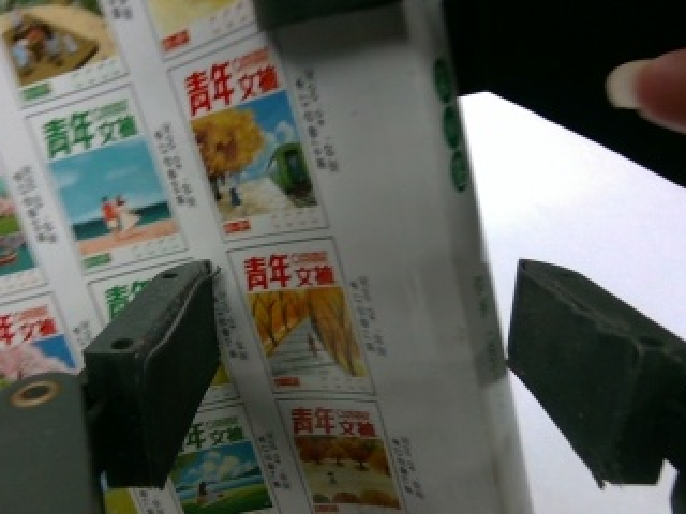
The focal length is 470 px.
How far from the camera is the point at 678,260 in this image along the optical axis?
1.121 ft

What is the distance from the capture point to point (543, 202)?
0.400 m

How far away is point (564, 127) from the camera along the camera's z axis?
538mm

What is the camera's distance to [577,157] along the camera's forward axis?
0.458 m

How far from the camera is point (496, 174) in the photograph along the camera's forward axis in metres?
0.436

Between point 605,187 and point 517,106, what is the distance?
19.0 centimetres

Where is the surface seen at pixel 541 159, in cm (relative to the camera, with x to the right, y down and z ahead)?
(19.2, -9.5, 45.6)

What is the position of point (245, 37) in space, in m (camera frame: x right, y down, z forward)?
(-0.021, -0.046, 0.097)

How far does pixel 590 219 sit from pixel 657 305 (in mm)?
96

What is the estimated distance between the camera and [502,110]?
1.793 ft

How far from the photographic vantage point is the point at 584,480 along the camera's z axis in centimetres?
21.9

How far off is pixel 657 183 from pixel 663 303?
165mm

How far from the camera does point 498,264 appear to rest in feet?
1.110

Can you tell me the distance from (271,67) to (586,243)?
0.328m

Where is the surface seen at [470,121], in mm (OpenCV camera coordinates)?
(143, -153, 526)

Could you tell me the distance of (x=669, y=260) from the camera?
0.342m
